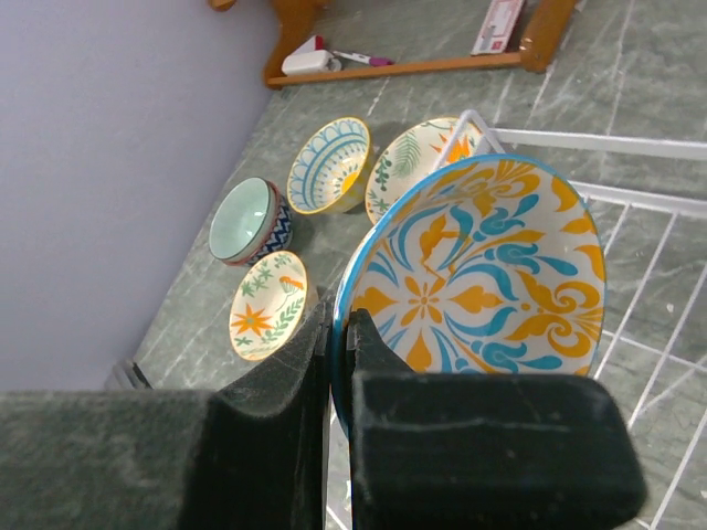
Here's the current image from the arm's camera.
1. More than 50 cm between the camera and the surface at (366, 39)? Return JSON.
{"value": true}
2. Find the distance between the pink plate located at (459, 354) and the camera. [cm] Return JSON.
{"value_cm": null}
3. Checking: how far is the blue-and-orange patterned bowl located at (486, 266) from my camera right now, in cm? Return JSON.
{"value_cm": 19.3}
